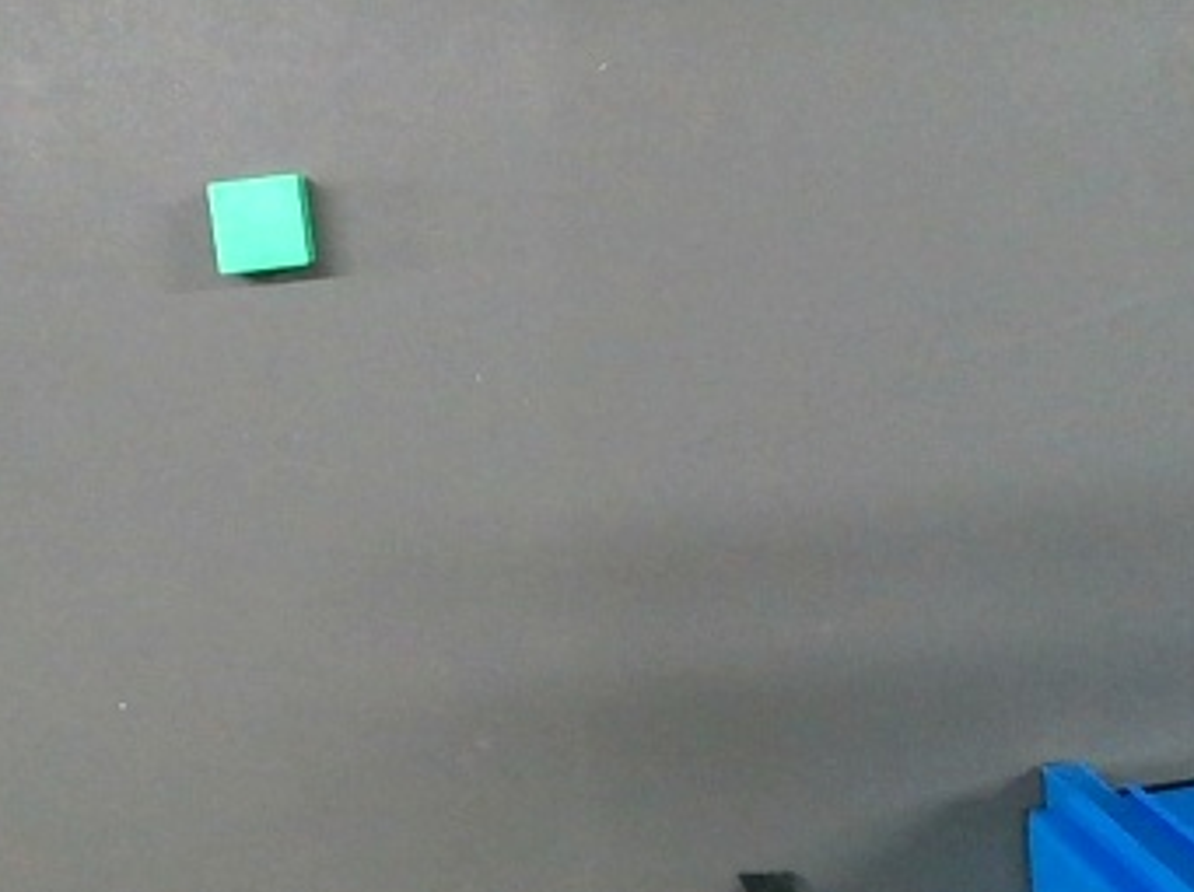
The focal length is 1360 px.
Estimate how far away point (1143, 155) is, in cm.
55.1
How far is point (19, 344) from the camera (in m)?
0.566
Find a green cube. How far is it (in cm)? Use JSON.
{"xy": [264, 229], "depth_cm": 54.1}
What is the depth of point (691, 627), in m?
0.586
